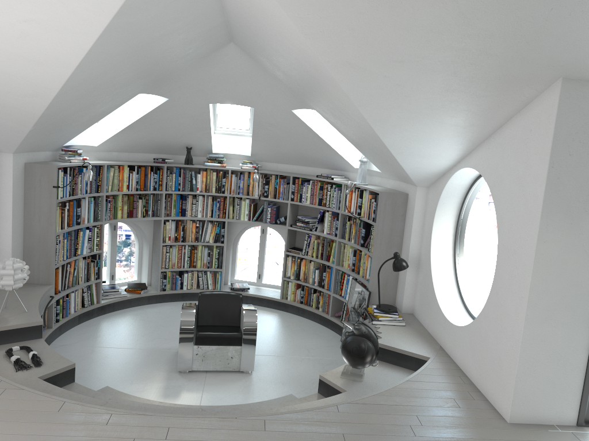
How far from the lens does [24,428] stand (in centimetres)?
313

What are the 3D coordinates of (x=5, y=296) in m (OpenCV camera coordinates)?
(-3.01, 0.95, 5.30)

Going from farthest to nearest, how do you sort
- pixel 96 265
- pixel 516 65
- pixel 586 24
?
pixel 96 265 → pixel 516 65 → pixel 586 24

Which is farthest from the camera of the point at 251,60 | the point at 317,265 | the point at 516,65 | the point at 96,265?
the point at 317,265

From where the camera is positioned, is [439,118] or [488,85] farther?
[439,118]

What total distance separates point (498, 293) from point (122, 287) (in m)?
5.48

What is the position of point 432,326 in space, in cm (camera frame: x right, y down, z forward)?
(143, 125, 527)

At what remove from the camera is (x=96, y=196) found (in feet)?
21.5

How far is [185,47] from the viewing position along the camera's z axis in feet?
15.4

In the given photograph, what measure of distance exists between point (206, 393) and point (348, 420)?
6.62ft

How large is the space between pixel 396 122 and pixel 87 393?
3.38 meters

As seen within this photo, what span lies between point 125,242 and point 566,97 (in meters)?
25.3

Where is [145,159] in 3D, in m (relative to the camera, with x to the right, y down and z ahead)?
(-2.16, -0.66, 7.37)

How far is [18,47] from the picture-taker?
10.9 feet

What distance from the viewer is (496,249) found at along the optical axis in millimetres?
19754

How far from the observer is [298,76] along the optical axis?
4522 mm

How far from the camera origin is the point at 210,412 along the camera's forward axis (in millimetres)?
3799

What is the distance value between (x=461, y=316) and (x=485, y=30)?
9.83 feet

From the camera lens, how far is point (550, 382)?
12.0ft

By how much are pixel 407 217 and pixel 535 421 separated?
2.71 meters

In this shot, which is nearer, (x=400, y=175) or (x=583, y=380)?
(x=583, y=380)

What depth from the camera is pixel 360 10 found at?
2803 mm

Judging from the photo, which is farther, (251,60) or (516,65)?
(251,60)
